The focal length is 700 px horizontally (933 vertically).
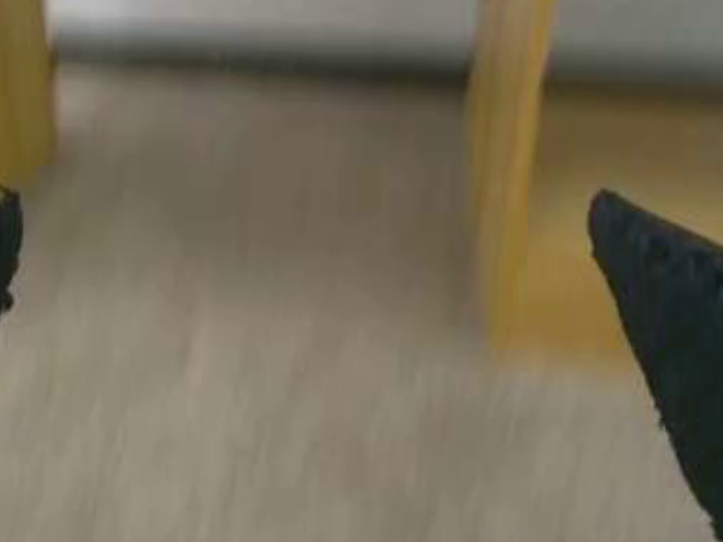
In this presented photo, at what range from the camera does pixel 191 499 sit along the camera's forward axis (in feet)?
1.936

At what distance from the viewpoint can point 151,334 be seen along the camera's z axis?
74.7cm

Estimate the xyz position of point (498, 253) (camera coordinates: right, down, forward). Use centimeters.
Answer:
(13.2, -1.4, 72.2)

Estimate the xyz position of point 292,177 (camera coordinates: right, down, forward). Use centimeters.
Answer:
(-10.6, -10.5, 103.1)

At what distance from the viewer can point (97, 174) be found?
3.314 feet

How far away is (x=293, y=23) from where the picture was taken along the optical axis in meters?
1.294

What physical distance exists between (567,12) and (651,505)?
0.767 meters

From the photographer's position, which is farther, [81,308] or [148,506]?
[81,308]

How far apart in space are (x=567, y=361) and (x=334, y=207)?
36.5 cm

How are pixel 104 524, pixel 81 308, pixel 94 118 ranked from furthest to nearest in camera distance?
pixel 94 118
pixel 81 308
pixel 104 524

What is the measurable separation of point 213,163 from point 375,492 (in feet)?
1.873

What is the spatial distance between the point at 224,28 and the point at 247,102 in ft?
0.514

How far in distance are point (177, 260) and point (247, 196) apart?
160 millimetres

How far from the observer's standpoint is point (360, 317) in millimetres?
794

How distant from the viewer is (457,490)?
615mm

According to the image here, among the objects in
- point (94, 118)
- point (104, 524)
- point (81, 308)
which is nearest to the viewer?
point (104, 524)

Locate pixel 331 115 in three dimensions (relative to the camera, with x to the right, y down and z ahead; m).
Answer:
(-0.056, -0.201, 1.198)

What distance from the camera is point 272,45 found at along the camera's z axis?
4.300ft

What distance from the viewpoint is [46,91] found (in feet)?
3.350

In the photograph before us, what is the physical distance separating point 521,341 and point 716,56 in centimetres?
73.3

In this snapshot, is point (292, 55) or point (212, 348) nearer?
point (212, 348)

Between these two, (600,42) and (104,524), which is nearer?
(104,524)

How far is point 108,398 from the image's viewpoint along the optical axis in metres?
0.673
